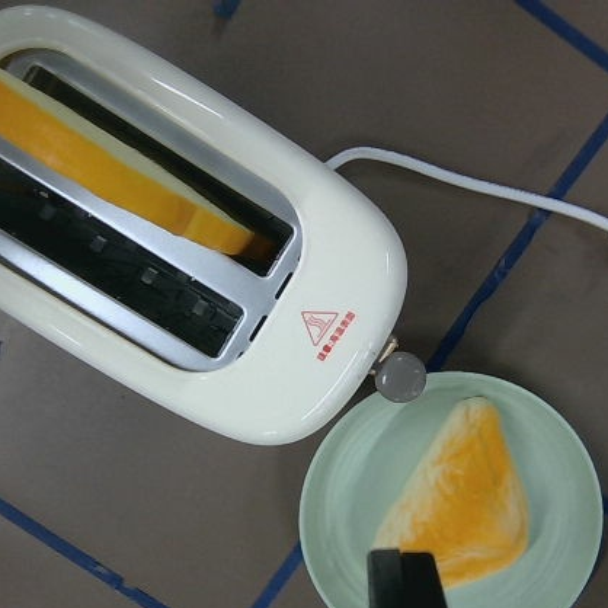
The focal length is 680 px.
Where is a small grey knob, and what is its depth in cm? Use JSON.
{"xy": [400, 374], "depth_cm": 30.9}
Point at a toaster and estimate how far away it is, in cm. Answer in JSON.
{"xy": [90, 188], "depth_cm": 21.5}
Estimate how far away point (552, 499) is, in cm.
45.0
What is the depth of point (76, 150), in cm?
21.4
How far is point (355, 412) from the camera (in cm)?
42.9
